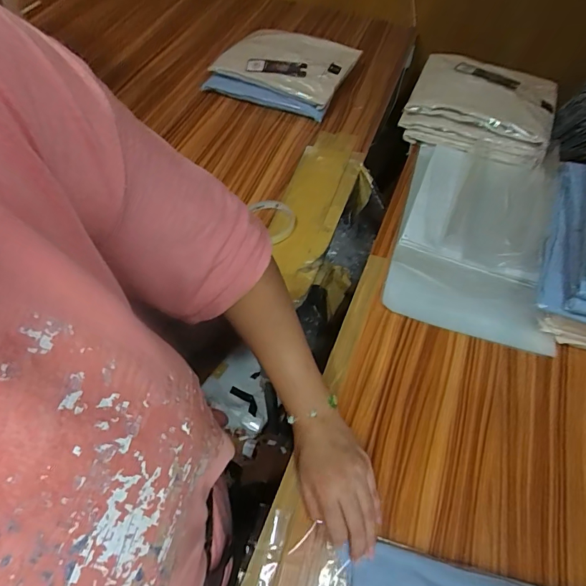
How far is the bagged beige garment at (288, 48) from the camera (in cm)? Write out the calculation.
Opposite edges: (208, 70), (361, 51)
True span ≈ 31.4 cm
Apparent span = √((361 - 208)² + (70 - 51)²) = 154 px
Focal length ≈ 420 px
Depth = focal length · true span / apparent span = 420 · 31.4 / 154 = 85.6 cm
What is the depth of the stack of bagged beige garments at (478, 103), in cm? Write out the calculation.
Opposite edges: (410, 95), (553, 123)
True span ≈ 27.4 cm
Apparent span = √((553 - 410)² + (123 - 95)²) = 146 px
Depth = focal length · true span / apparent span = 420 · 27.4 / 146 = 78.8 cm
